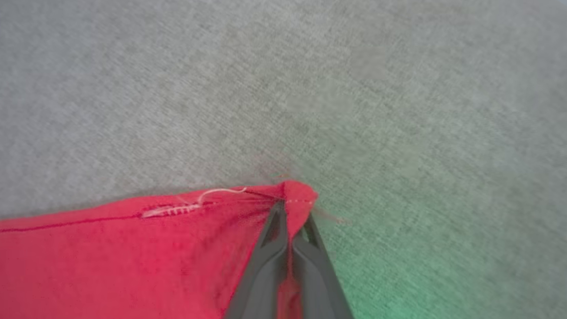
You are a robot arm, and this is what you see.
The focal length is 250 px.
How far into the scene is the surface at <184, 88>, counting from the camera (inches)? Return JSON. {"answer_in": 4.3}
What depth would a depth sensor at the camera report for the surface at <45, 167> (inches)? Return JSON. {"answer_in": 4.2}
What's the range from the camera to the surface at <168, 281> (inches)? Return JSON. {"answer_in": 3.7}
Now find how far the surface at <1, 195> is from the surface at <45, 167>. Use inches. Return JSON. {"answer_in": 0.9}
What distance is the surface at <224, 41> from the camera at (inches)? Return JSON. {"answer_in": 4.4}
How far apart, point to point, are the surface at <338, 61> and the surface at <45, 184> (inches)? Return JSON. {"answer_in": 5.3}
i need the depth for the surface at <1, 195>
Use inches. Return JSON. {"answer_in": 4.1}
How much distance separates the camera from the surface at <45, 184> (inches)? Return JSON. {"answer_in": 4.1}
